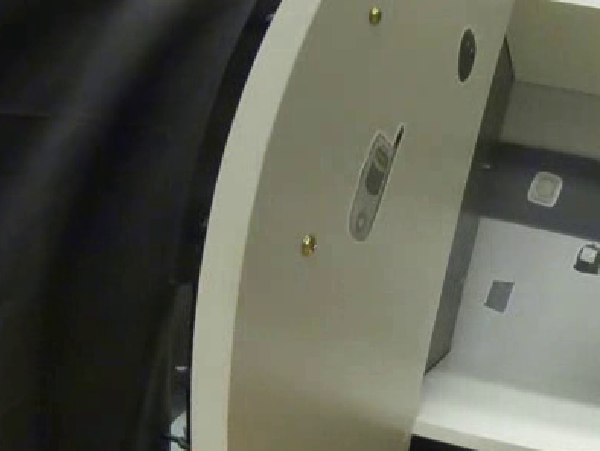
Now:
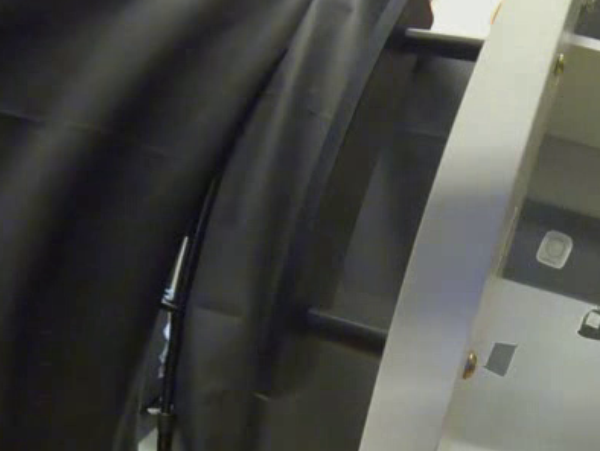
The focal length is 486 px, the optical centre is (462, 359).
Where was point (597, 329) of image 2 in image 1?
[593, 264]
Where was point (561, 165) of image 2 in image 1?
[540, 108]
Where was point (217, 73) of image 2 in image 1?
[209, 57]
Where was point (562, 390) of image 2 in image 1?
[562, 324]
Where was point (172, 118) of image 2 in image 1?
[173, 100]
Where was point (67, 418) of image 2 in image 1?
[99, 376]
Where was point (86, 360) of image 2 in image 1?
[113, 322]
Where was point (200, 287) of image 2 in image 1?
hidden
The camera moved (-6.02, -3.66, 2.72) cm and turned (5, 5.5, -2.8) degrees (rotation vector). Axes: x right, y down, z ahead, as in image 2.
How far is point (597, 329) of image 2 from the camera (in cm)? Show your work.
Match in image 1: (593, 264)
Lens distortion: too large to triangulate
Estimated depth ≈ 63.6 cm
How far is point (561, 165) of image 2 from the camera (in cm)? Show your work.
Match in image 1: (540, 108)
Lens distortion: too large to triangulate
Estimated depth ≈ 62.2 cm
